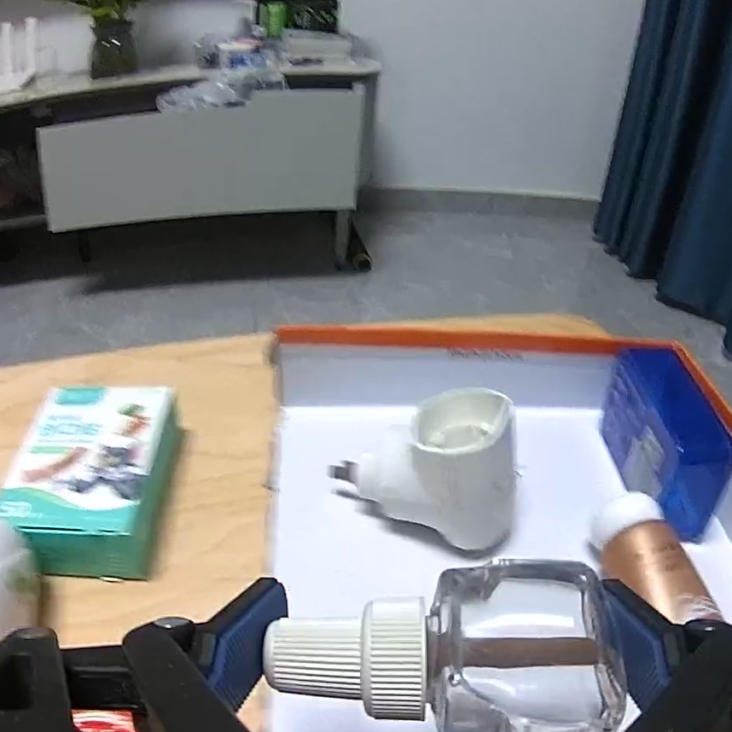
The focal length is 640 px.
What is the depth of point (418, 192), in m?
1.608
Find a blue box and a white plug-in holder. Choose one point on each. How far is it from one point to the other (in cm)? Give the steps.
Blue box: at (670, 438), depth: about 26.1 cm
White plug-in holder: at (458, 472), depth: about 23.7 cm
Gap in the image plane: about 9.3 cm
Depth gap = 26.1 - 23.7 = 2.4 cm
Straight-line distance = sqrt(gap in the image plane^2 + depth gap^2) = sqrt(9.3^2 + 2.4^2) = 9.6 cm
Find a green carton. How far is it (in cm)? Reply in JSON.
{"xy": [93, 480], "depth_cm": 23.7}
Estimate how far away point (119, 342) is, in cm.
102.9
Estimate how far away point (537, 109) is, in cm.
150.7
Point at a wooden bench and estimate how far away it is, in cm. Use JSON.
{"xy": [219, 408], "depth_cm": 33.1}
